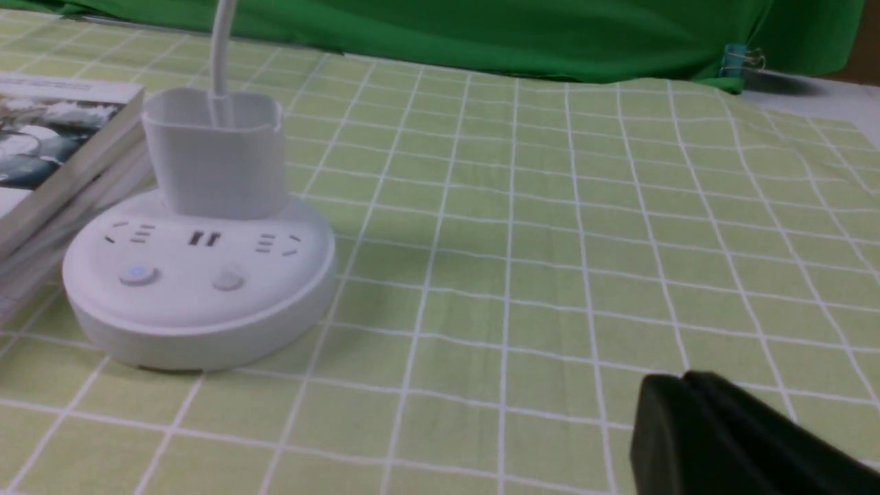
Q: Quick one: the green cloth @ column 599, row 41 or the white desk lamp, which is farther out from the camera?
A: the green cloth
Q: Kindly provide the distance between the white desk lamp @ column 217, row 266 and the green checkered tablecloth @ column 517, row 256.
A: 178 millimetres
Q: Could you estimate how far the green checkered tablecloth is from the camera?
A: 394 millimetres
